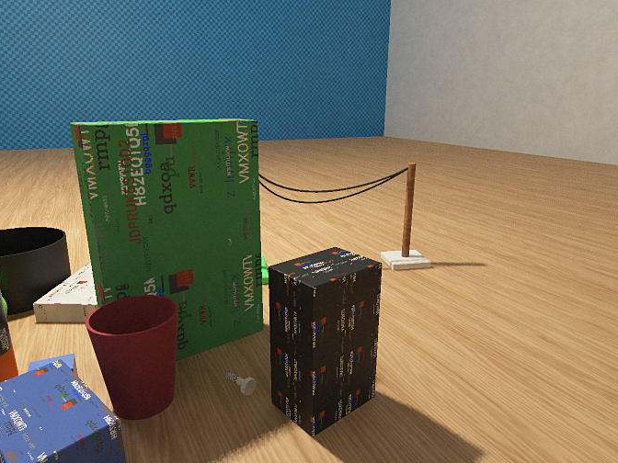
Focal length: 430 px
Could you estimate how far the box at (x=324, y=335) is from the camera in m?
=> about 0.404m
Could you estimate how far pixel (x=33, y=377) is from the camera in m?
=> about 0.409m
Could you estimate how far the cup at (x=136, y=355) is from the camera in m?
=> about 0.420m
